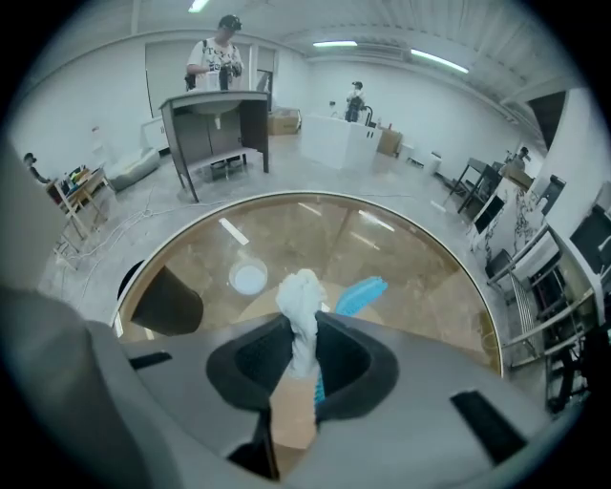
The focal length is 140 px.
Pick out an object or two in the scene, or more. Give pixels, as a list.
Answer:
- white crumpled paper wad (300, 302)

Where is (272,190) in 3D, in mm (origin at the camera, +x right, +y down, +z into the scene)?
(-252, -426, 1121)

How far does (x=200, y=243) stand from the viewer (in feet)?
0.676

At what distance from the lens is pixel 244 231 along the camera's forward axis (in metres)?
0.260

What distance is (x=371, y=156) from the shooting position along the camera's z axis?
83.43 inches

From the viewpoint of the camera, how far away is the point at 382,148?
9.886 ft

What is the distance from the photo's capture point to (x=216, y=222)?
222mm

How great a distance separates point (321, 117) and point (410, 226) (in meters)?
1.784

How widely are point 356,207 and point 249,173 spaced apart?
136.1cm

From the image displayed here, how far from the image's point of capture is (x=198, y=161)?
1.002 m

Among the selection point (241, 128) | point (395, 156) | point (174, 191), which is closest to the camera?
point (174, 191)

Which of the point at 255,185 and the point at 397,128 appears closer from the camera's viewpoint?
the point at 255,185

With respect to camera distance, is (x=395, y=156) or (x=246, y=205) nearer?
(x=246, y=205)

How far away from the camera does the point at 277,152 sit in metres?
1.884

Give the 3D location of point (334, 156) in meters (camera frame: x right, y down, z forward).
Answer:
(0.371, -1.033, 1.545)

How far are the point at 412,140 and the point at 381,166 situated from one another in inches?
88.52

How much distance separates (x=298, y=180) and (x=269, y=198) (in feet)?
3.681

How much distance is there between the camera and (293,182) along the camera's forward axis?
4.080 feet
